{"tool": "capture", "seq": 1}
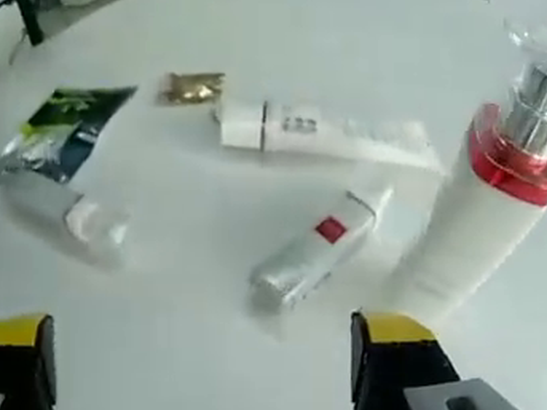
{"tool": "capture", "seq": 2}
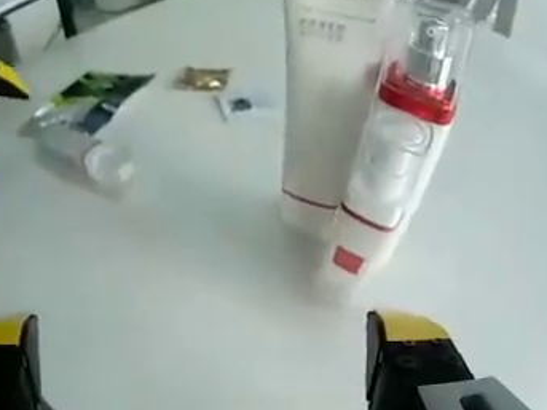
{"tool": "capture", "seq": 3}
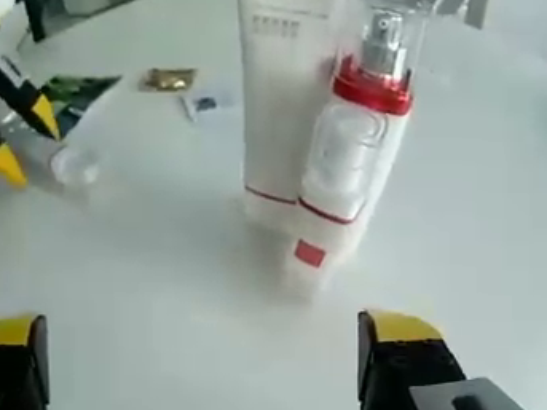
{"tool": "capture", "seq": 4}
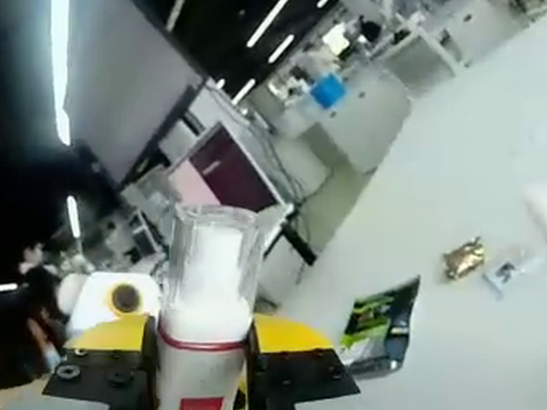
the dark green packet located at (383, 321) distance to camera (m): 0.43
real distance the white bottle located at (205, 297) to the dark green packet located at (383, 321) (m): 0.40
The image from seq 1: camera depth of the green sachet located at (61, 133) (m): 0.28
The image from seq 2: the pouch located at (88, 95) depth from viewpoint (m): 0.36
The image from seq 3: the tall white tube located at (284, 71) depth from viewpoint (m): 0.16
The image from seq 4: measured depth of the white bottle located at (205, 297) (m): 0.10
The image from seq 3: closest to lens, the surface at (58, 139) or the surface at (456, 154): surface at (58, 139)
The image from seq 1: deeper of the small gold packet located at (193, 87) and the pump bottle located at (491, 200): small gold packet
